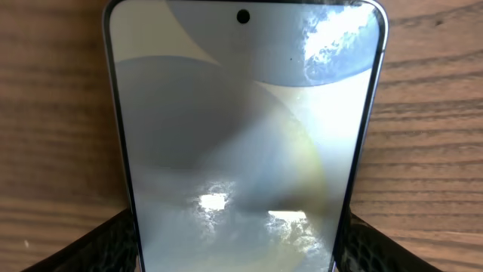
Straight-line range from the fingertips to the phone at [244, 76]: 0.059 m.
